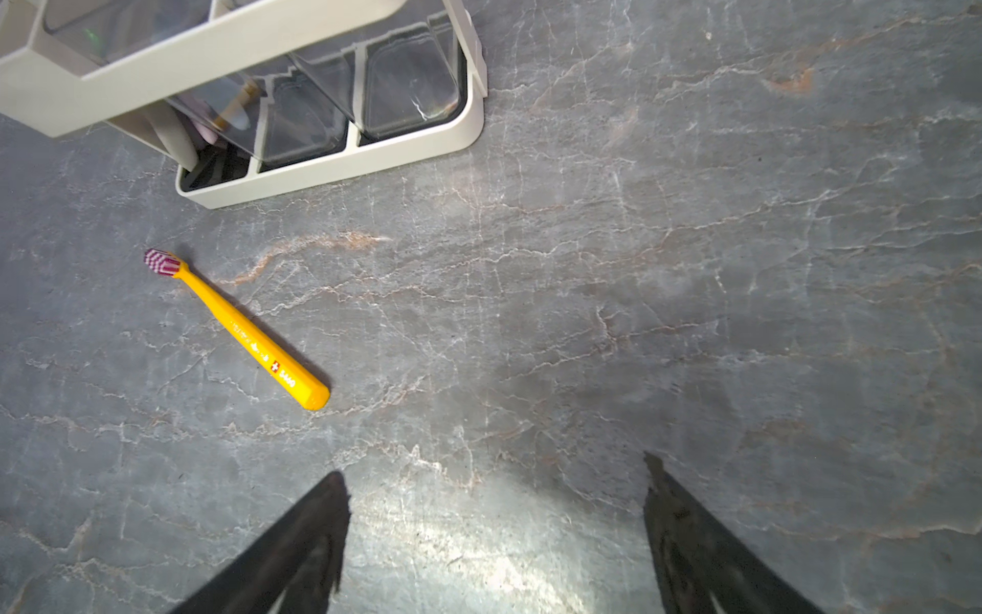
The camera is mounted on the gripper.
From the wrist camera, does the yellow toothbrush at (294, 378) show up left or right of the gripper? Left
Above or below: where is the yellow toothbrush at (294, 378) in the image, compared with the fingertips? Above
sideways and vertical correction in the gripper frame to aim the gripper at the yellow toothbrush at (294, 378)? Left 11.3 centimetres / down 3.6 centimetres
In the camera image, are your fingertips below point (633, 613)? No
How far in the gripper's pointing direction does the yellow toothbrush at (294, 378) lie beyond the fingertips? ~9.1 centimetres
